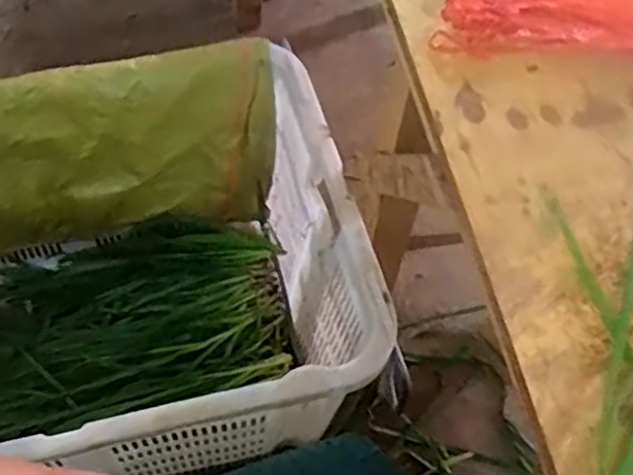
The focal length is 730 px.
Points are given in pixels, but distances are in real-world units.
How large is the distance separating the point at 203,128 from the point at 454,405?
1.769 ft

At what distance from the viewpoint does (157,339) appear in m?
1.022

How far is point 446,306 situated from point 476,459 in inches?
9.99

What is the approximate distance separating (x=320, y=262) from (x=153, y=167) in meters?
0.299

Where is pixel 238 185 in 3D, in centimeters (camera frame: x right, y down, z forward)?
(-12.0, -7.7, 110.5)

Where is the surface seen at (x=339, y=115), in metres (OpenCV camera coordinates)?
(0.037, -0.211, 1.300)

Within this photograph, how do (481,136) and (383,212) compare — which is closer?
(481,136)

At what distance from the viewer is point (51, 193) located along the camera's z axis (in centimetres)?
101.8

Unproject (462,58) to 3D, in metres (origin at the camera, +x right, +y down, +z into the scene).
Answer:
(0.112, -0.138, 0.585)

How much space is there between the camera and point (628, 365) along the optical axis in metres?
0.442

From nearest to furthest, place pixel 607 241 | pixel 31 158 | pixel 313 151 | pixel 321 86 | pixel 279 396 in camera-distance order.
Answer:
pixel 607 241 < pixel 279 396 < pixel 313 151 < pixel 31 158 < pixel 321 86

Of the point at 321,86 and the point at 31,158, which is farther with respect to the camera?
the point at 321,86

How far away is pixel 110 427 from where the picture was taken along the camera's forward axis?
65.0cm

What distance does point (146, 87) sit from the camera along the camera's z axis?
2.989 feet

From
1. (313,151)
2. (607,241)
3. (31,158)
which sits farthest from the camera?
(31,158)

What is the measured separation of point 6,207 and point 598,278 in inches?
32.41

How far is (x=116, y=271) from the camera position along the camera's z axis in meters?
1.097

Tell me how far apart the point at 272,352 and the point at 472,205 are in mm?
587

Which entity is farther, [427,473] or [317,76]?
[317,76]

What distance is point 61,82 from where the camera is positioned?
2.886 ft

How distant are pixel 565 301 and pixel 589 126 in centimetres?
15.2

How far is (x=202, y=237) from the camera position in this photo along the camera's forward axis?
3.728ft

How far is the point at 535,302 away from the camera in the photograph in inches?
18.51
